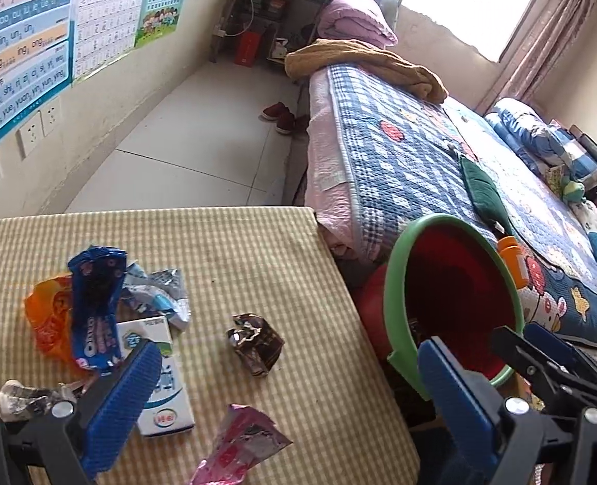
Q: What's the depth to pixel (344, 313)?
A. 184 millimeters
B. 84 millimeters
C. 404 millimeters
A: C
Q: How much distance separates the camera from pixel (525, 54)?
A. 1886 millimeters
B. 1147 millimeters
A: A
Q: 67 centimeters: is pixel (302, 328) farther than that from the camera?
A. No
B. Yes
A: A
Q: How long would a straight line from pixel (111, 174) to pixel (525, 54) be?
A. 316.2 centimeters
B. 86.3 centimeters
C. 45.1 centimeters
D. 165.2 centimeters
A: A
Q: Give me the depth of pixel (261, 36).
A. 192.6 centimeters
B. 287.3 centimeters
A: A
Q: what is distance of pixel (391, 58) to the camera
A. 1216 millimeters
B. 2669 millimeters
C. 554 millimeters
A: A
